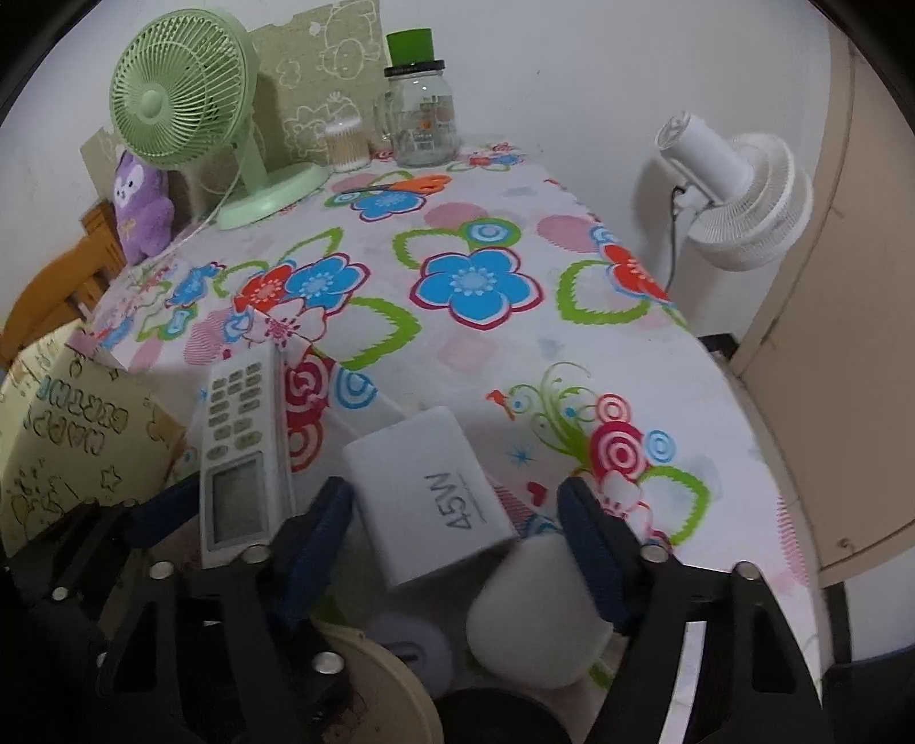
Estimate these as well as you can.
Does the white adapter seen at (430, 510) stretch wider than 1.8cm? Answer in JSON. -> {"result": true}
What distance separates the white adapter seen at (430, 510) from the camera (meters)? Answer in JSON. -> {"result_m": 0.108}
